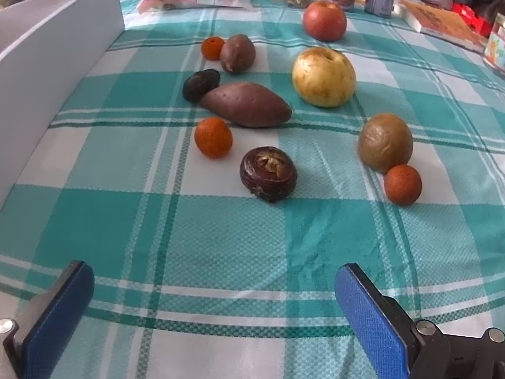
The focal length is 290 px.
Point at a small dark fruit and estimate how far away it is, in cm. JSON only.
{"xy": [200, 84], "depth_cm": 26.9}
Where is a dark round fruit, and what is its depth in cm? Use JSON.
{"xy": [267, 174], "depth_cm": 19.9}
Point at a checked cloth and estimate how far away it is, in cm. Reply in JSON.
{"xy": [216, 241], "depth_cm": 19.0}
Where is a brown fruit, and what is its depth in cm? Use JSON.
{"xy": [238, 53], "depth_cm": 29.4}
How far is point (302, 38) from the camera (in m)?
0.38
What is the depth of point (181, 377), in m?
0.14
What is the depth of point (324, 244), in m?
0.18
